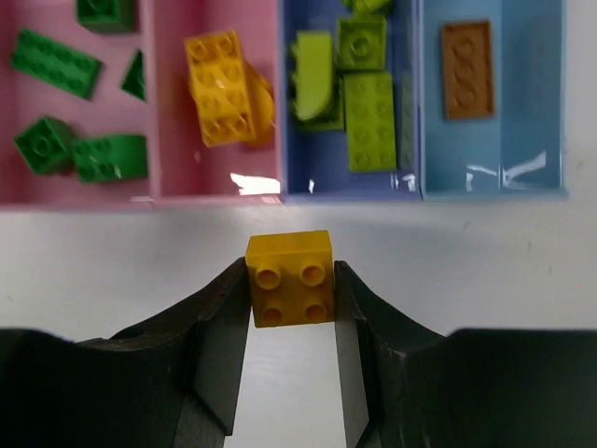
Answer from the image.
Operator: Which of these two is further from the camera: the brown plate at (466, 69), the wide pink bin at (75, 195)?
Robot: The wide pink bin
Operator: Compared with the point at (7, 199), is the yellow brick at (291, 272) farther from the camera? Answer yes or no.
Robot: No
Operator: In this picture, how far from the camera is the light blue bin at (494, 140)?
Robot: 256 millimeters
